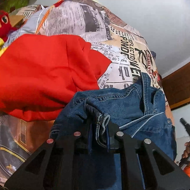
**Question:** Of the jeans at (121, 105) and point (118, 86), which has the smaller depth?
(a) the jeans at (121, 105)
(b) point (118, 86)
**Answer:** a

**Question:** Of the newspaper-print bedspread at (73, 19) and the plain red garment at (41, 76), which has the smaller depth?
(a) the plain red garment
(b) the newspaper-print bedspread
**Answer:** a

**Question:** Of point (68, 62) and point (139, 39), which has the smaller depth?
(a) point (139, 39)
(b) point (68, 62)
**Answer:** b

